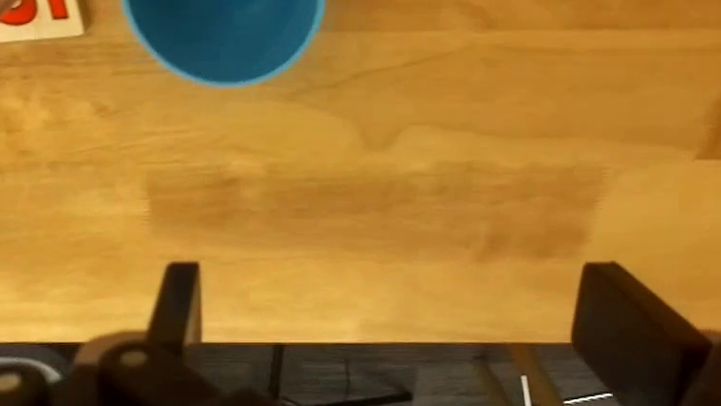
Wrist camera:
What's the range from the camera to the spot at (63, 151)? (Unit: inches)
15.2 inches

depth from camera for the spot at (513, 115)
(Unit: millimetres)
401 millimetres

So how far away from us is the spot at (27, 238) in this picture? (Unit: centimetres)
41.8 centimetres

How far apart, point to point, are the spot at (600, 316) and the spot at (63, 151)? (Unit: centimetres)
32.2 centimetres

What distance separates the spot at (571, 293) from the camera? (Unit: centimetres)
48.3 centimetres

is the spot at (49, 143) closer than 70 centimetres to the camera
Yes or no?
yes

